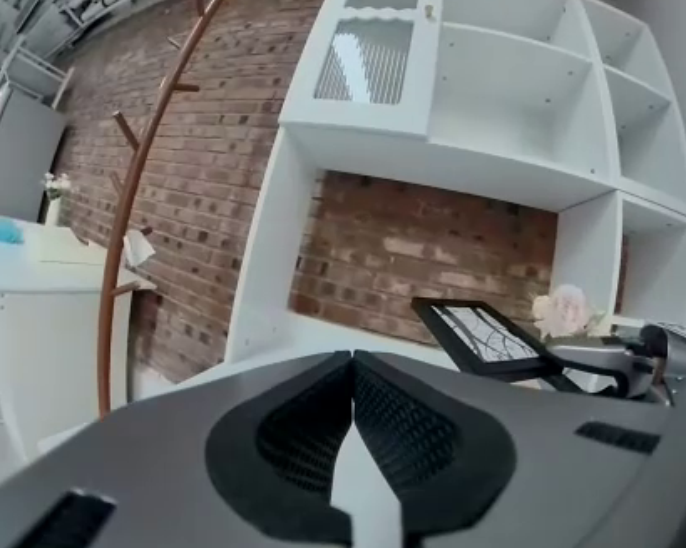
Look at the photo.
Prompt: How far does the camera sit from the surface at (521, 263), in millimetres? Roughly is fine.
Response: Around 664 mm

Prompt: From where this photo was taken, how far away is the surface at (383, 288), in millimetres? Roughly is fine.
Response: Around 751 mm

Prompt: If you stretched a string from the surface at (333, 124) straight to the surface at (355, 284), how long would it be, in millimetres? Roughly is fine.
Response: Around 469 mm

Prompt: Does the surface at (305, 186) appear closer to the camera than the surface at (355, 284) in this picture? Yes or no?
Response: Yes

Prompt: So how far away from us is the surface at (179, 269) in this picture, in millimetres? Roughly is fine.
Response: Around 906 mm

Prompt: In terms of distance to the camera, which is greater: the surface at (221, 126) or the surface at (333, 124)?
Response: The surface at (221, 126)

